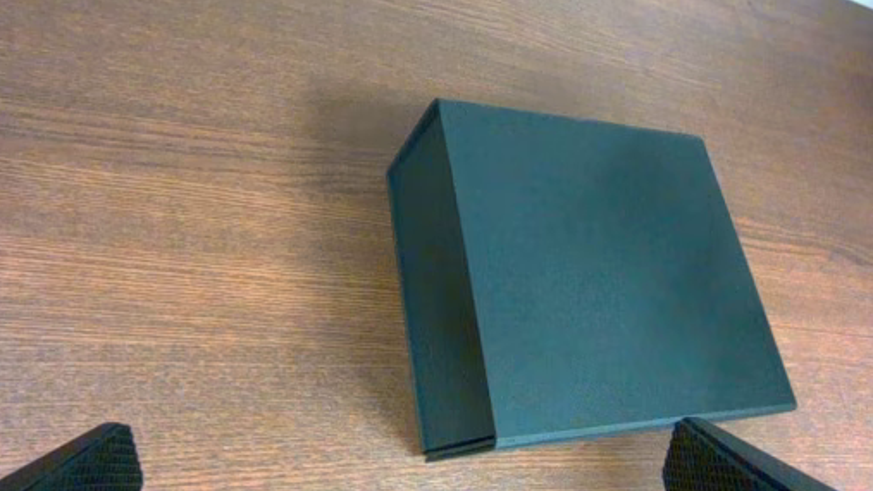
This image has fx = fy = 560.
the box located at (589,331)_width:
0.215 m
